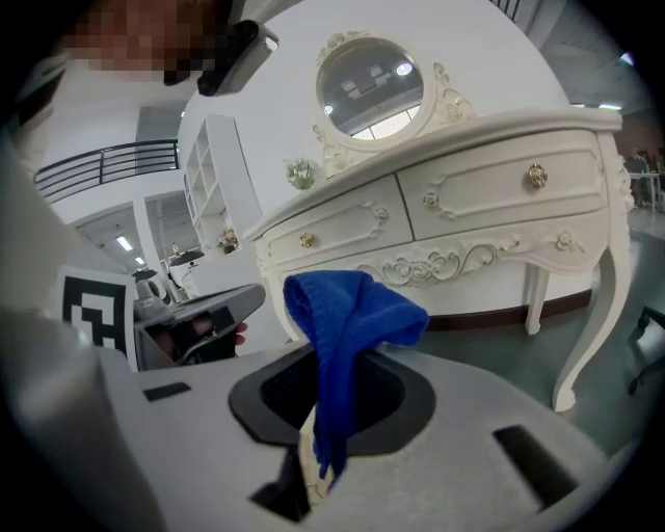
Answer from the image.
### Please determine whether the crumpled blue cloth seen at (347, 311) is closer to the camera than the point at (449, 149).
Yes

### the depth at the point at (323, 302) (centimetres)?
From the viewpoint of this photo, the point at (323, 302) is 9 cm away.

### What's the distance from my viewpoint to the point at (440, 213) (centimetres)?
Along the camera's viewing axis, the point at (440, 213) is 21 cm out.

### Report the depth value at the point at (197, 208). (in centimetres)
The camera is separated from the point at (197, 208) by 124 cm.

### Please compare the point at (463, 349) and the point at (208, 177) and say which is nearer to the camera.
Between the point at (208, 177) and the point at (463, 349), the nearer to the camera turns out to be the point at (463, 349).

